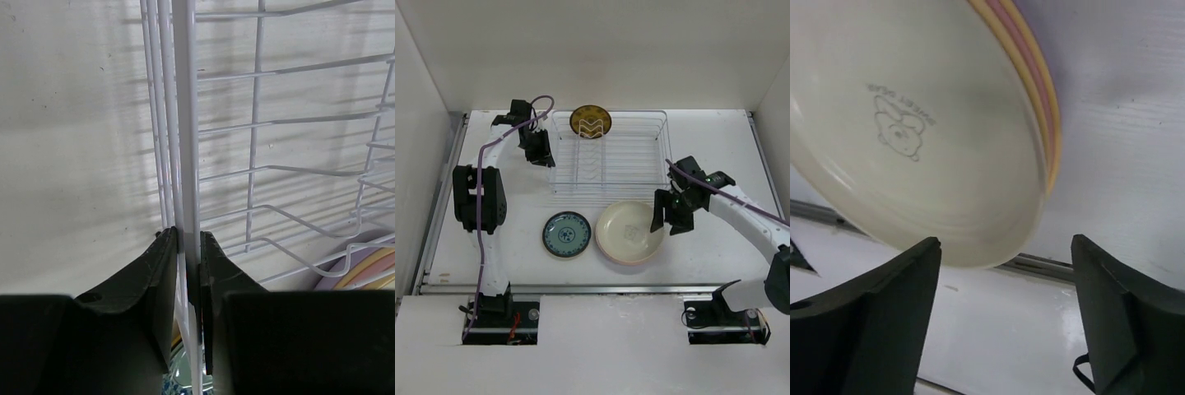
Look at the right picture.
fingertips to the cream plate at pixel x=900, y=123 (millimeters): 103
